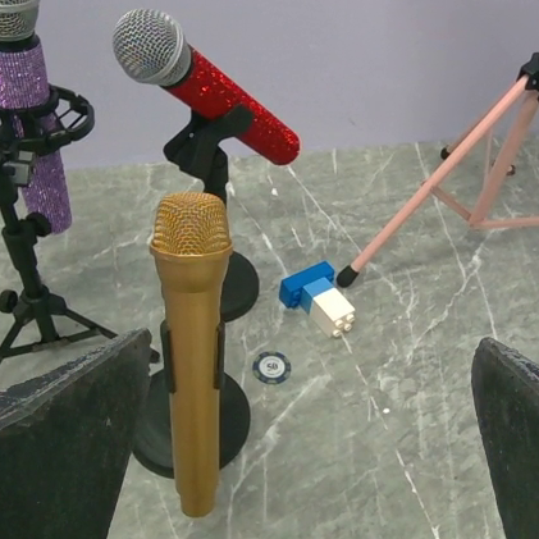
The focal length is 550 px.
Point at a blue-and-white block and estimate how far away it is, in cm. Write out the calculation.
Position in the image: (332, 313)
Edges: (306, 284), (348, 330)
Size in the image = √((348 - 306)² + (330 - 284)²) = 62 px
True size ≈ 6.9 cm
Depth = focal length · true size / size in the image = 550 · 6.9 / 62 = 61.2 cm
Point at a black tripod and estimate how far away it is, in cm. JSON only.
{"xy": [4, 160], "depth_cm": 38.8}
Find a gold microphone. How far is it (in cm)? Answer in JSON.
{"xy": [192, 242], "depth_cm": 32.1}
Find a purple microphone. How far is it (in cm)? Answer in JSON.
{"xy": [8, 48], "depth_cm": 39.1}
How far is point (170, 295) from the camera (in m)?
0.337
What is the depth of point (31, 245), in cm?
44.8
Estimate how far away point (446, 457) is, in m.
0.547
